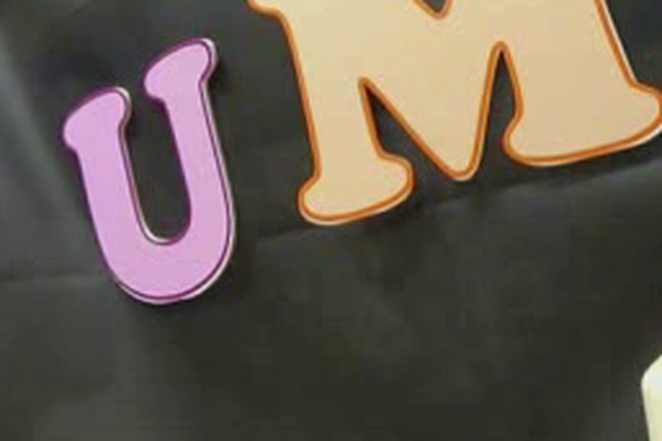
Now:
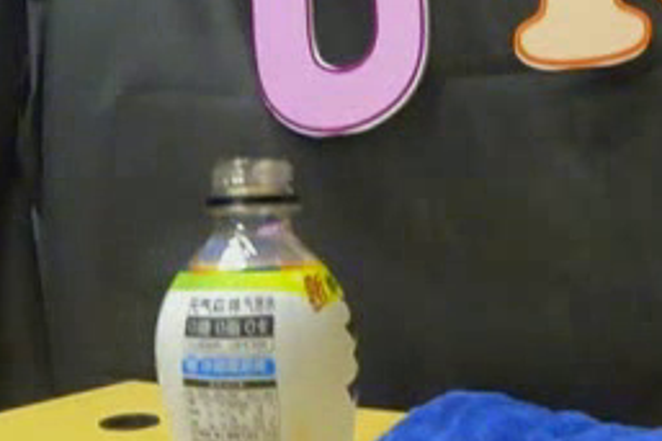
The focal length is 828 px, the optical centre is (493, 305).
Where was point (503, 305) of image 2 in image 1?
[343, 432]
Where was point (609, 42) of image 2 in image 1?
[378, 192]
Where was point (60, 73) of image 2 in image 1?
out of view
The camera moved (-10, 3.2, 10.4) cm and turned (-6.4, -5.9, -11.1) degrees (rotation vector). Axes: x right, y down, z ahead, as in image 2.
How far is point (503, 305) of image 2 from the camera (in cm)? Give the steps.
Match in image 1: (343, 432)
Lens distortion: too large to triangulate
Depth ≈ 81.6 cm
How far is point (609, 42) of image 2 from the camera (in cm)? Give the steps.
Match in image 1: (378, 192)
Lens distortion: too large to triangulate
Depth ≈ 73.2 cm
